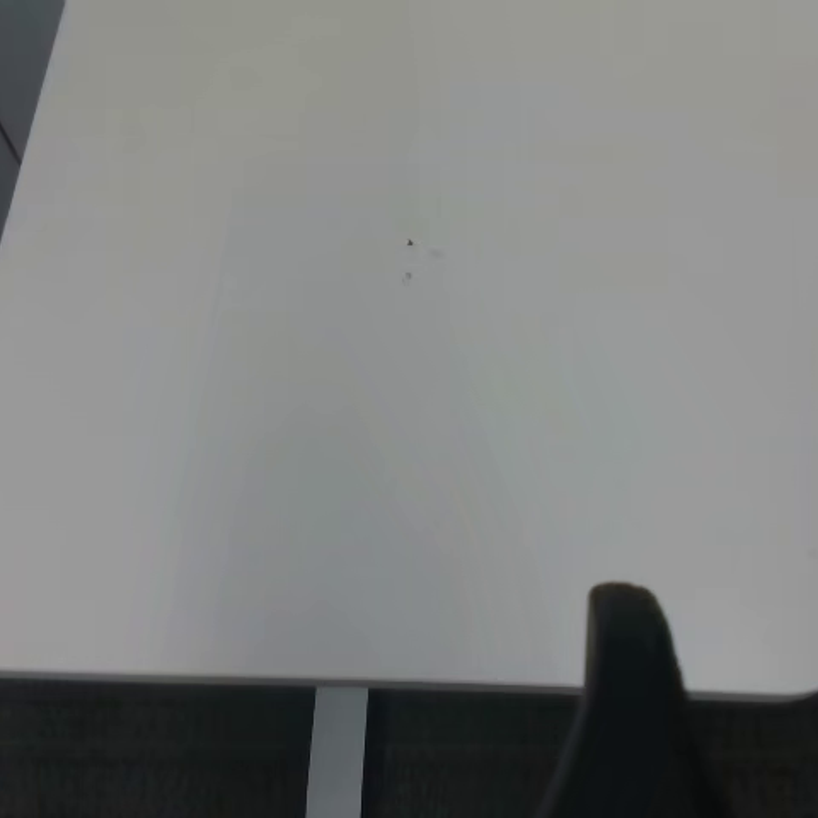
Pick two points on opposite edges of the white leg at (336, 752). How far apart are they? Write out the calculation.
Real size ≈ 6.2 cm
Endpoints: (311, 751), (363, 754)
Size in the image = √((363 - 311)² + (754 - 751)²) = 52 px
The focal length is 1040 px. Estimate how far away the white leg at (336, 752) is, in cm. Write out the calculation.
Depth = focal length · real size / size in the image = 1040 · 6.2 / 52 = 124.0 cm
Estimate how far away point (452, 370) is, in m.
0.52
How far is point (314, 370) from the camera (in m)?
0.52
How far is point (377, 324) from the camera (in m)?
0.53
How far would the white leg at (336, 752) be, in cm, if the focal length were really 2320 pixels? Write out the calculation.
Depth = focal length · real size / size in the image = 2320 · 6.2 / 52 = 276.6 cm
